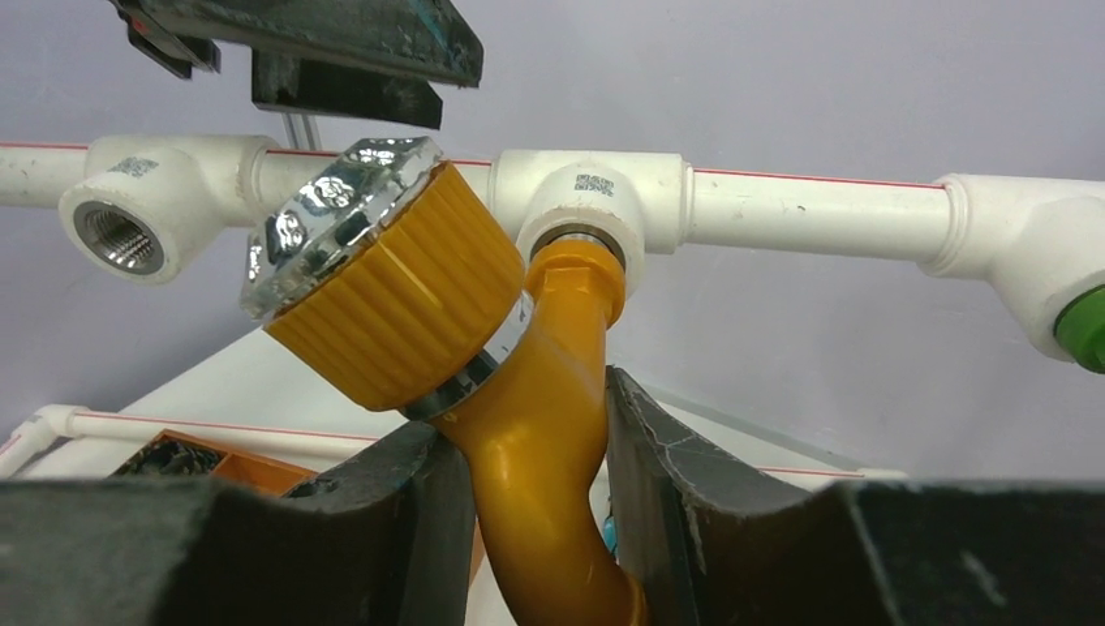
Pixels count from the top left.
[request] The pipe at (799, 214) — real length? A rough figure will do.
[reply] 8 centimeters
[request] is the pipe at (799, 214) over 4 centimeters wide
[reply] no
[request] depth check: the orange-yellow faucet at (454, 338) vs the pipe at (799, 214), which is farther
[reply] the pipe
